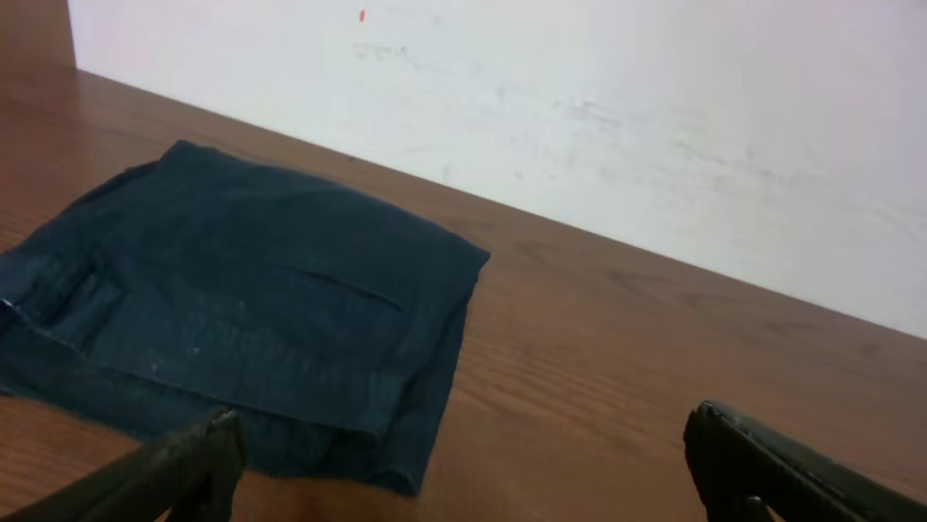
Operator: Left or right of the gripper: the black garment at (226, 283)?
Robot: left
Operator: With 40cm more along my pointing direction, would I still be short of the black garment?
Robot: no
